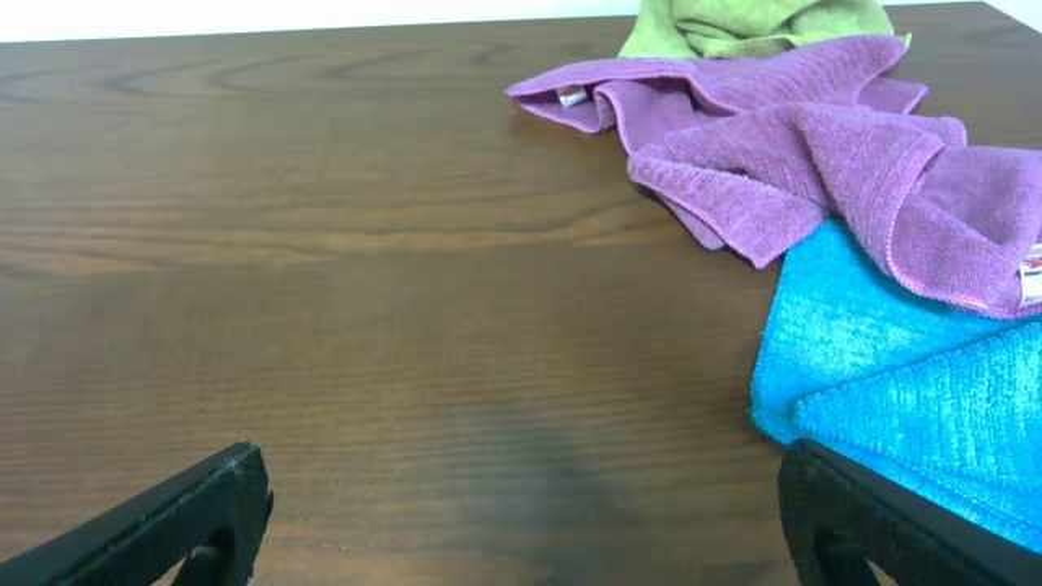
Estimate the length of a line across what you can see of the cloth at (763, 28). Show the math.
True span ≈ 20.9 cm
Edges: (634, 28), (891, 28)
Span in the image = 891 − 634 = 257 px
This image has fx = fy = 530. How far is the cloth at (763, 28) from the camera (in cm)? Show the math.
Distance = focal length × true span ÷ span in the image = 530 × 20.9 ÷ 257 = 43.1 cm
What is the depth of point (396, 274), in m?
0.306
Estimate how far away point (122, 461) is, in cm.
23.1
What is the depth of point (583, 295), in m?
0.293
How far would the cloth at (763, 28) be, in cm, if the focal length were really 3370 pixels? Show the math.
Distance = focal length × true span ÷ span in the image = 3370 × 20.9 ÷ 257 = 274.1 cm
